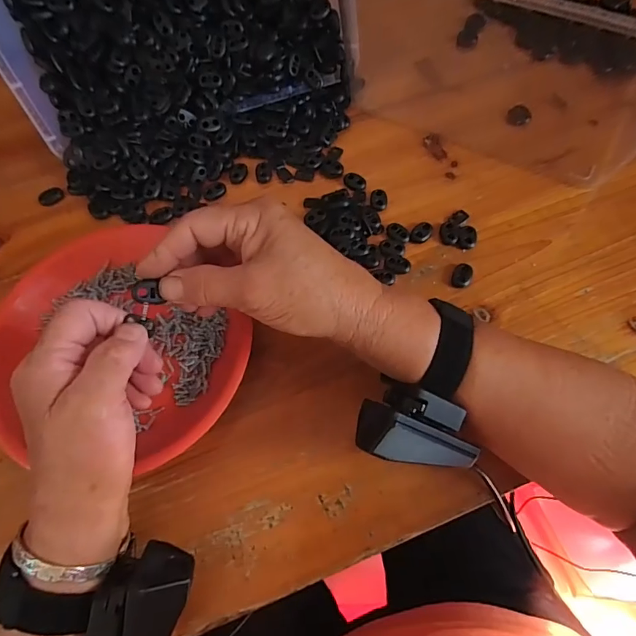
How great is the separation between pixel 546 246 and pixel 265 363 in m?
0.256

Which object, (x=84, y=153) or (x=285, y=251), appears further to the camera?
(x=84, y=153)

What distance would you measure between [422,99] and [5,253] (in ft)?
1.388

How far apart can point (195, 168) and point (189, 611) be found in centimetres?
35.0

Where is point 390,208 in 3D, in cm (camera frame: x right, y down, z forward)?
(6.6, -10.0, 39.1)

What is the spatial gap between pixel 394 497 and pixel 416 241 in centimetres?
20.5

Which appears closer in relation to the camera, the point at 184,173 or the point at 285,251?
the point at 285,251

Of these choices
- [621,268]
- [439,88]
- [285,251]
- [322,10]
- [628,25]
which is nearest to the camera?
[285,251]

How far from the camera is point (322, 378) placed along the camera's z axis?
32.9 cm

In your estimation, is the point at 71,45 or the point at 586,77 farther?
the point at 586,77

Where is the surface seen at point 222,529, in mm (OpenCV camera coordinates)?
(-65, 142, 288)

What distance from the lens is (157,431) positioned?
0.310 meters

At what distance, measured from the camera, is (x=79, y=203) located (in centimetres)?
40.3

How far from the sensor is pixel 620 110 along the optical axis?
41.3cm

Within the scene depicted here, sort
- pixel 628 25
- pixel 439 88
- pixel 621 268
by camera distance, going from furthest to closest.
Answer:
pixel 439 88
pixel 621 268
pixel 628 25

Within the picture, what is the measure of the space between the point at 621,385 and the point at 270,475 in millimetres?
225

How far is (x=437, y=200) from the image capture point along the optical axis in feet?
1.273

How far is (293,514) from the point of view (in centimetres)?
29.0

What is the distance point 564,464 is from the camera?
242 millimetres

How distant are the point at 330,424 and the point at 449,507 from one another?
0.098 meters

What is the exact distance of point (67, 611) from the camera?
0.691ft

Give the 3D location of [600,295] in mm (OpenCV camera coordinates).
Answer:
(227, -18, 345)

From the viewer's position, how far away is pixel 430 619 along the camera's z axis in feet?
1.133
